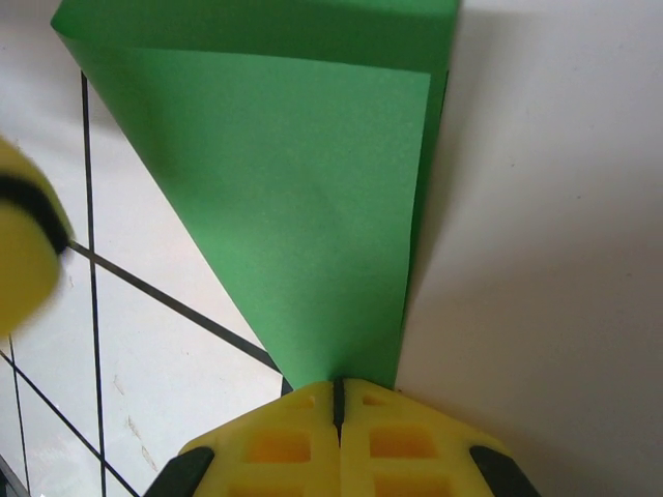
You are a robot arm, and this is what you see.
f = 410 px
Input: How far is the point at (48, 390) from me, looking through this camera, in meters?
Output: Roughly 0.213 meters
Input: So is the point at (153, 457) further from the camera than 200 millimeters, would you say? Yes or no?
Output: No
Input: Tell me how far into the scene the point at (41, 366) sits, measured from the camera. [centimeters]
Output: Roughly 21.1 centimeters
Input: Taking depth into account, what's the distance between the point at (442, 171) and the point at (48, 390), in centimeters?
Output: Roughly 23.6 centimeters
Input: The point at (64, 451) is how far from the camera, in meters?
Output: Roughly 0.216 meters
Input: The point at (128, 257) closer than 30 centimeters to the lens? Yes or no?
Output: Yes
